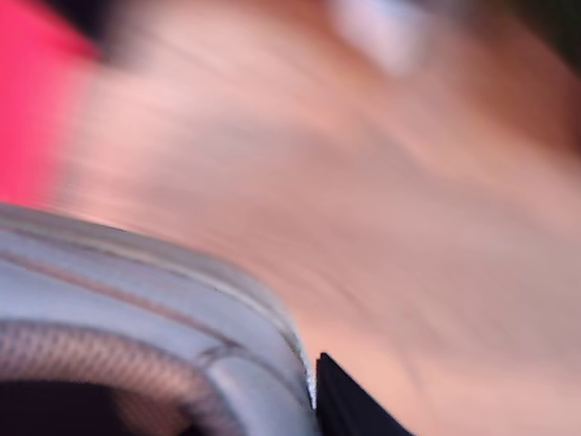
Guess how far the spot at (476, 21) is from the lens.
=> ~0.366 metres.
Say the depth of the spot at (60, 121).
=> ~0.379 metres.
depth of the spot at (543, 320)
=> ~0.334 metres.
